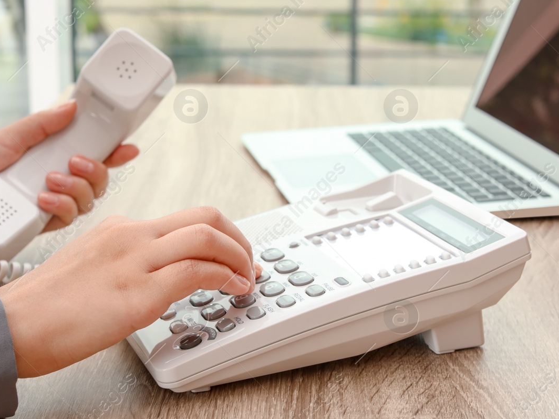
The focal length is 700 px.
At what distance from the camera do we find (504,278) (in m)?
0.53

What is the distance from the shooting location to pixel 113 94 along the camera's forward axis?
0.77m

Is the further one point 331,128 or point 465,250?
point 331,128

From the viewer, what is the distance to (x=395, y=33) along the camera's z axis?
2.31 meters

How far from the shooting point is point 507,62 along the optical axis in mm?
998

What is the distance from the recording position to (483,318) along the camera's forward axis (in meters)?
0.59

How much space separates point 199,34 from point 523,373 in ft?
6.40

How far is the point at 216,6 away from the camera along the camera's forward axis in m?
2.30

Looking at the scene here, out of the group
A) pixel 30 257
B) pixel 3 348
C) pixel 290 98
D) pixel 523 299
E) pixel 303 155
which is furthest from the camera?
pixel 290 98

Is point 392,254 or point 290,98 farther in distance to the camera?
point 290,98

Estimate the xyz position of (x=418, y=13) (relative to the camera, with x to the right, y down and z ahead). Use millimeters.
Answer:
(459, -646, 2293)

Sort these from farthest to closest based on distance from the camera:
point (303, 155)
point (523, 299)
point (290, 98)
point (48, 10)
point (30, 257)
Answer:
point (48, 10), point (290, 98), point (303, 155), point (30, 257), point (523, 299)

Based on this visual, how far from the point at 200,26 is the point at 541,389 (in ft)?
6.48

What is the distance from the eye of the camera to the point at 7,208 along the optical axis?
27.6 inches

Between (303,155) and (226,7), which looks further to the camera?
(226,7)

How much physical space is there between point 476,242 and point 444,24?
1.90m

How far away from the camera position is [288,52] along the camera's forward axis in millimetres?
2338

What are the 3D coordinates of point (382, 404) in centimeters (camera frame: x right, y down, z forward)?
(7, 13, 48)

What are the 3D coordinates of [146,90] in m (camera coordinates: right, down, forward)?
(-0.15, -0.13, 0.77)

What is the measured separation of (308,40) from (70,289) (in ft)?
6.39

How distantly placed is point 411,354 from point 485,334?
0.07 meters

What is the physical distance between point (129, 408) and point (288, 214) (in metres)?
0.24

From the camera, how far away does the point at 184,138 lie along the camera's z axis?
3.48 ft
